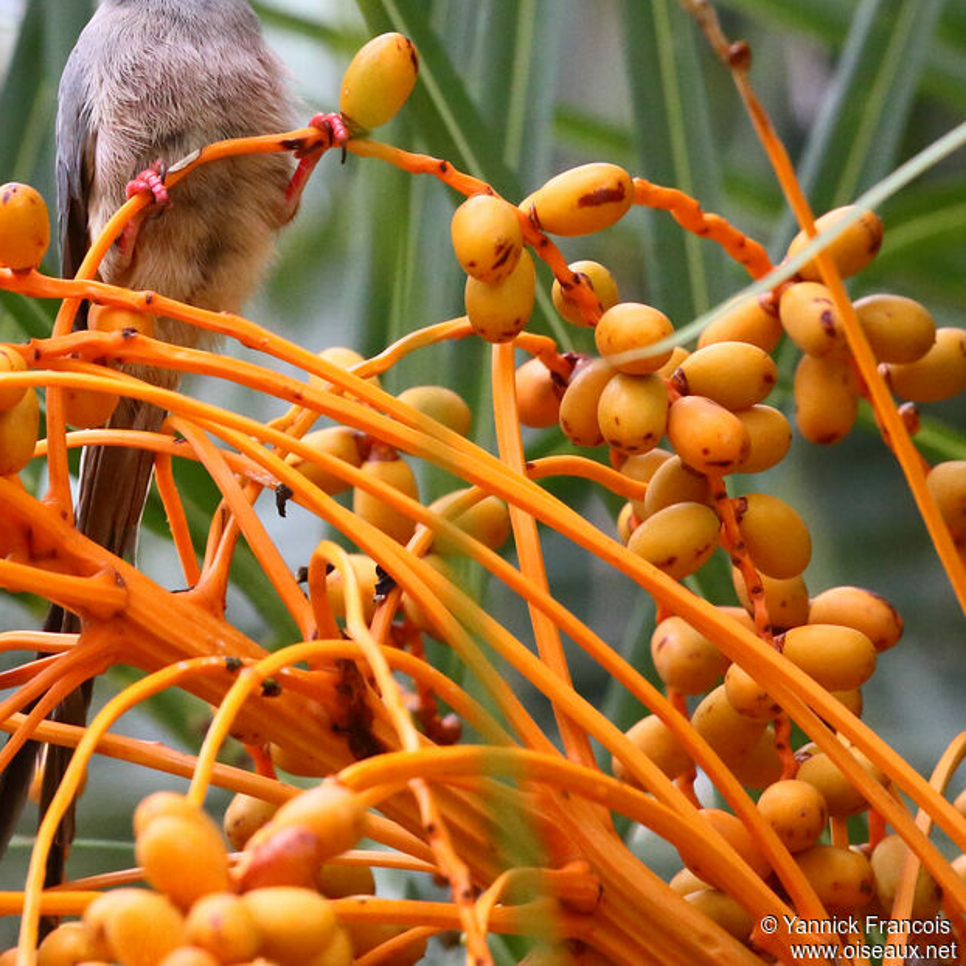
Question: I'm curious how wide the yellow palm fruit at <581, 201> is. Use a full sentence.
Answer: In reality, the yellow palm fruit at <581, 201> is 22 mm wide.

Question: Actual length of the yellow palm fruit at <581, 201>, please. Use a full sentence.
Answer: Physically, the yellow palm fruit at <581, 201> is about 37 mm in length.

